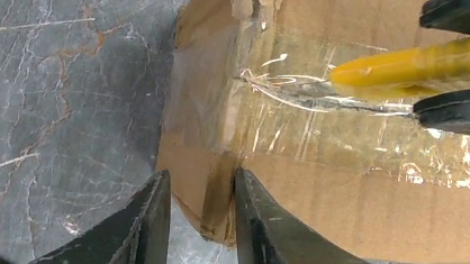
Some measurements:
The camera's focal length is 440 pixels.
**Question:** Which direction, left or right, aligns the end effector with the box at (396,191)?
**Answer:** right

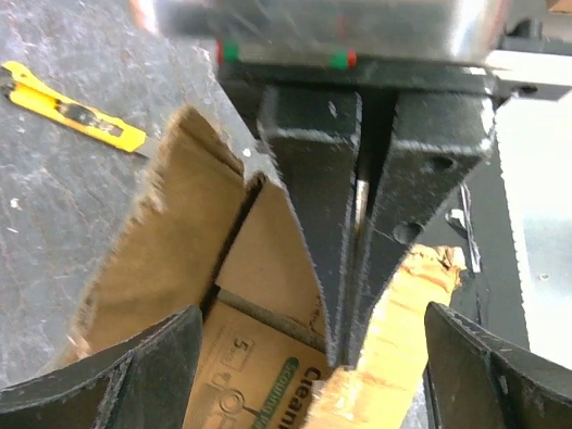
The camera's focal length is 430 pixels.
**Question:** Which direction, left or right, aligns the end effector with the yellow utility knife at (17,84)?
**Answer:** left

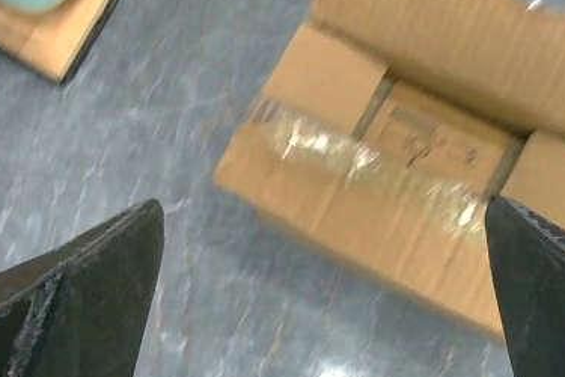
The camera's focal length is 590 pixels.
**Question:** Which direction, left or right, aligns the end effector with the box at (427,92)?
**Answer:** right

